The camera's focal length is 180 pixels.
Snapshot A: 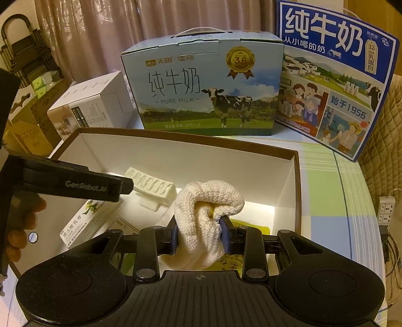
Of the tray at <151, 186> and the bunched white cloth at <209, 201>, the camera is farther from the tray.
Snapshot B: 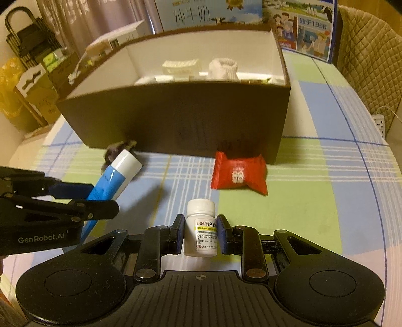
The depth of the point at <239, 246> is 0.096 meters.
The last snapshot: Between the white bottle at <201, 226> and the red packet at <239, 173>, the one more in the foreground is the white bottle.
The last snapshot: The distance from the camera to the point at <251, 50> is 0.313 meters.
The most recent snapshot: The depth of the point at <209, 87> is 0.159 meters.
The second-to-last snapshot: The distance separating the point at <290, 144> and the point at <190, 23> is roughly 1.096 meters.
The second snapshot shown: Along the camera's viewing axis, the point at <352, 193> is 0.186 meters out.
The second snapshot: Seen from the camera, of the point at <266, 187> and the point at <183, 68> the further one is the point at <183, 68>.
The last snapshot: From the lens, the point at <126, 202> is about 0.240 meters away.
